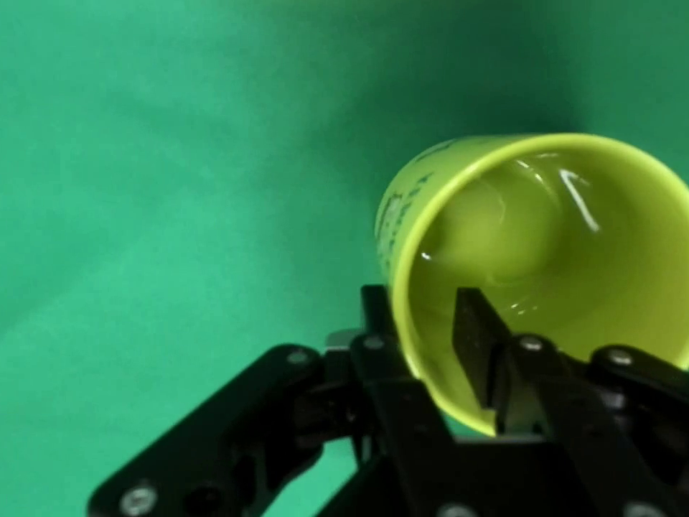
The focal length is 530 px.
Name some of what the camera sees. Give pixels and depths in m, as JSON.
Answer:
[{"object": "mug", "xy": [558, 243], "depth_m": 0.225}]

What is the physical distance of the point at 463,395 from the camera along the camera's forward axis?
0.165m

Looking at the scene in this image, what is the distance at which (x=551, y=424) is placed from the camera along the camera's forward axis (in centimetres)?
9.2

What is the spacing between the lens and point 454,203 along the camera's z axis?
228mm

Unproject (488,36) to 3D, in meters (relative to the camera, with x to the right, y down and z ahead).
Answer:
(0.058, -0.090, 0.215)

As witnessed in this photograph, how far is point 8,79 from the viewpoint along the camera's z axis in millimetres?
220

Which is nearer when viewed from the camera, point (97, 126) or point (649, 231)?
point (649, 231)

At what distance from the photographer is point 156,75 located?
21.9cm

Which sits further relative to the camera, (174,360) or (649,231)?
(174,360)

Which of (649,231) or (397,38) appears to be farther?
(397,38)

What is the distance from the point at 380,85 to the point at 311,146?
38mm

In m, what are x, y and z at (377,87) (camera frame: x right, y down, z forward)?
(0.014, -0.071, 0.220)

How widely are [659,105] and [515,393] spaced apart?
0.550ft

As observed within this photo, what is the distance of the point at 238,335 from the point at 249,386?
14.4cm

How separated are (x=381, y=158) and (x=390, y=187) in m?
0.015

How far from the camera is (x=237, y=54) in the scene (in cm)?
21.7

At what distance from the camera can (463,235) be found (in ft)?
0.761

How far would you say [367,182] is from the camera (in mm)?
229
